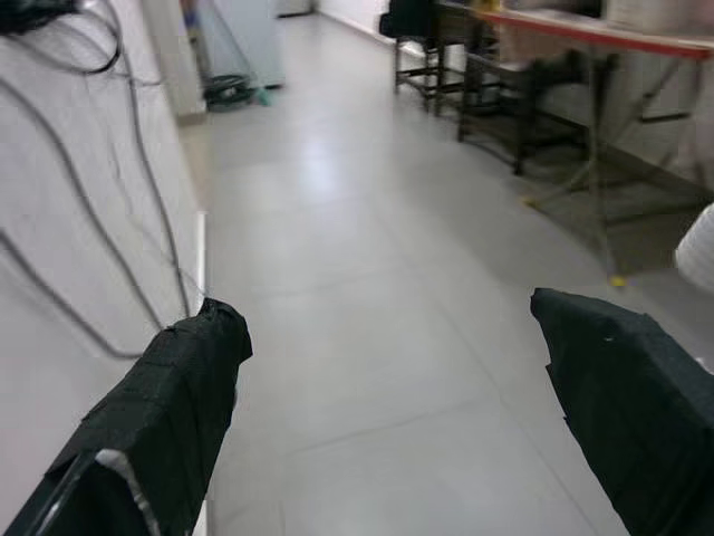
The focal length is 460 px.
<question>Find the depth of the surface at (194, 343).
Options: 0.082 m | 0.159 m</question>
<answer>0.082 m</answer>
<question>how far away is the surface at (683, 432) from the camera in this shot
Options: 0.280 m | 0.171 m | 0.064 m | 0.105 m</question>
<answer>0.064 m</answer>
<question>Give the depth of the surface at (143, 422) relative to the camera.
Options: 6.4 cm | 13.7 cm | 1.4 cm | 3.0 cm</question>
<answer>6.4 cm</answer>
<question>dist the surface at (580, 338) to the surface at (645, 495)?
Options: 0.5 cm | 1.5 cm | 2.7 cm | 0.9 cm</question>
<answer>2.7 cm</answer>
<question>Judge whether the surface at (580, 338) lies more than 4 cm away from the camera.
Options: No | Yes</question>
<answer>Yes</answer>
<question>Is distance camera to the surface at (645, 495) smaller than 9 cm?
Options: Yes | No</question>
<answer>Yes</answer>
